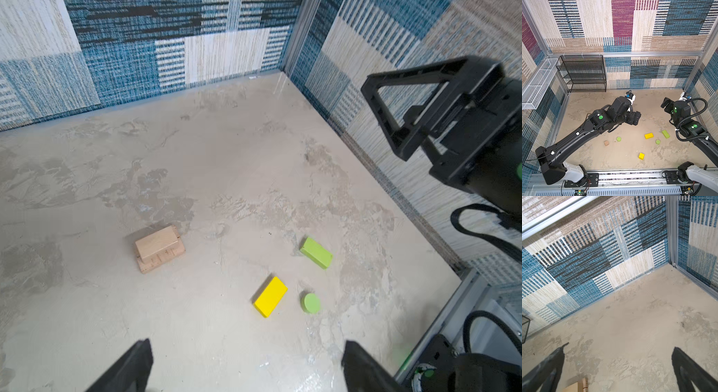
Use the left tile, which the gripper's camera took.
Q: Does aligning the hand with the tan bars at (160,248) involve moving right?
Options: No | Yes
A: No
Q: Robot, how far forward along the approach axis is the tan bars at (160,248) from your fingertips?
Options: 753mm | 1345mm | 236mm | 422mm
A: 236mm
